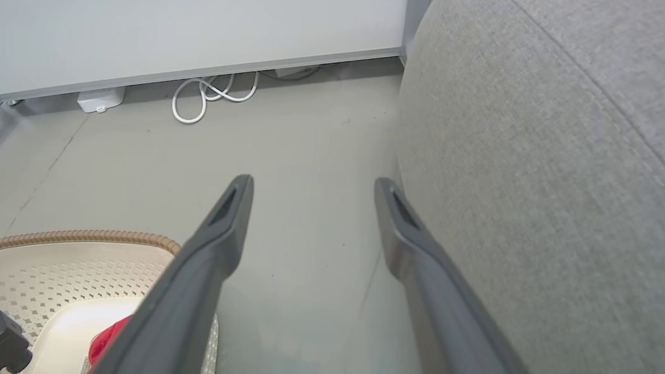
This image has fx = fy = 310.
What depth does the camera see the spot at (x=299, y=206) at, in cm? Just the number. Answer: 50.5
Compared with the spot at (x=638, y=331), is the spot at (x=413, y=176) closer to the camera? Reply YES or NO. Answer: NO
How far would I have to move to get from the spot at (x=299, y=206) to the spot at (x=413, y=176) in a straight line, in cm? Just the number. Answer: 23.6
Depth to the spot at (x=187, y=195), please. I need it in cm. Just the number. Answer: 52.6
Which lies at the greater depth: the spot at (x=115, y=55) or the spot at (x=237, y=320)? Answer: spot at (x=115, y=55)
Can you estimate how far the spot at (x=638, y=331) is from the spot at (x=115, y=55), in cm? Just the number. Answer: 78.1
